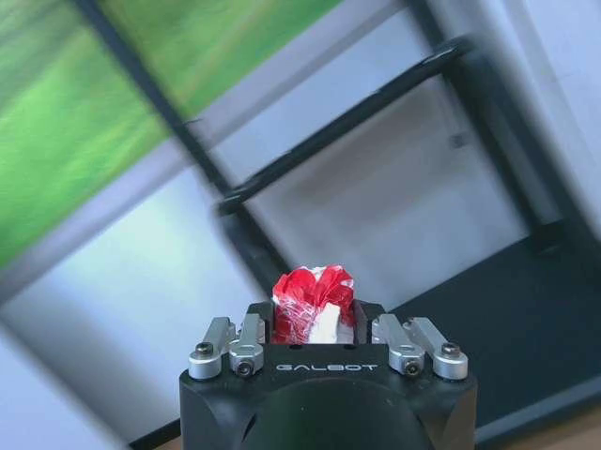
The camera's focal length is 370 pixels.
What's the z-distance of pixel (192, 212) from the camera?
Roughly 0.969 m

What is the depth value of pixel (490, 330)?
Roughly 0.722 m

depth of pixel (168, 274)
Roughly 1.037 m

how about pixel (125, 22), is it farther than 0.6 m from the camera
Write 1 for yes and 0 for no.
1

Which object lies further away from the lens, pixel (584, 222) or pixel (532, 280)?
Pixel (532, 280)

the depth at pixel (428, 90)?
Roughly 0.826 m

